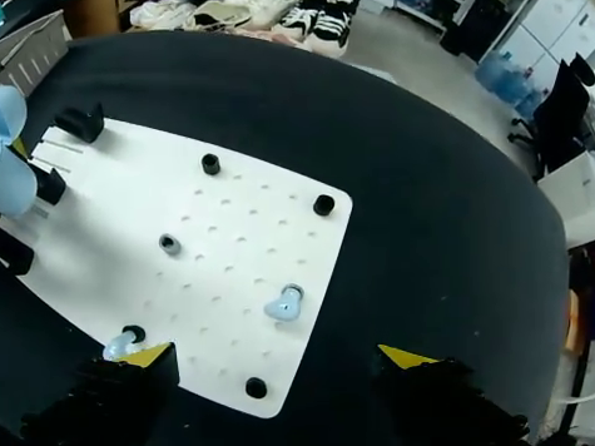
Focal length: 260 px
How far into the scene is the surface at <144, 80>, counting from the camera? 208 mm
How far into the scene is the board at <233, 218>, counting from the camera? 165 mm
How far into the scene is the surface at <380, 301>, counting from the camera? 172 mm
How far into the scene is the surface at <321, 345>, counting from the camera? 155 mm
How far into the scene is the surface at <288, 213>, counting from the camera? 173 mm
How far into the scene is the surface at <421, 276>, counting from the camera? 184 mm
